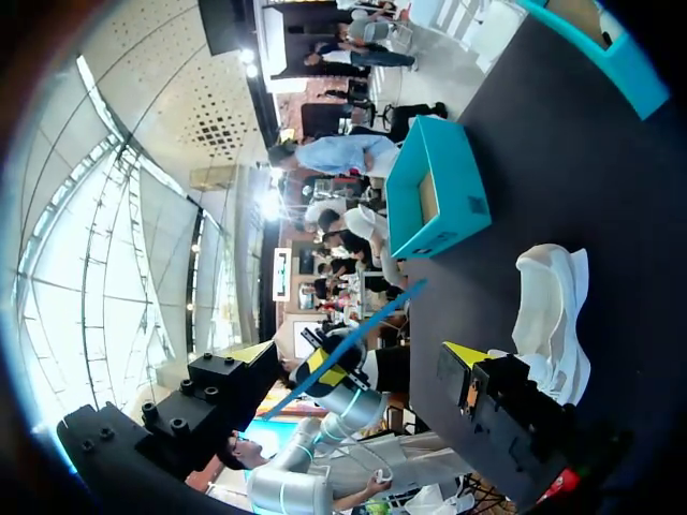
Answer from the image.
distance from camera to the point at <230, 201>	5756 mm
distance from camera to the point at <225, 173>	5456 mm
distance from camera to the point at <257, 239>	6935 mm
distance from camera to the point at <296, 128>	5900 mm
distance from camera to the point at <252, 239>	6834 mm
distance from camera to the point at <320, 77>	4673 mm
